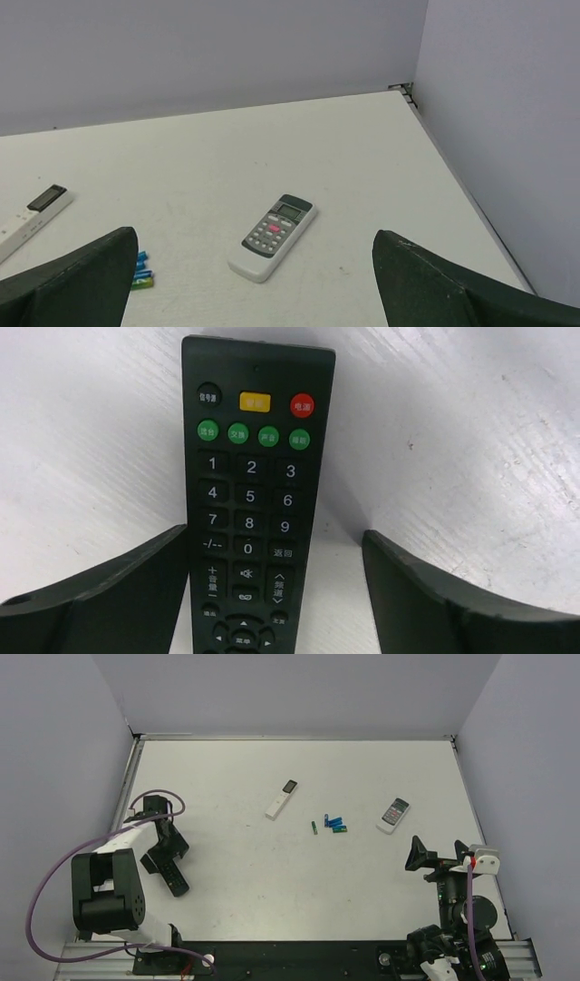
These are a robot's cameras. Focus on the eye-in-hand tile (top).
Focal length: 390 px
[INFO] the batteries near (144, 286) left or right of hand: Left.
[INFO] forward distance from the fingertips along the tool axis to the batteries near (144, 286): 12 centimeters.
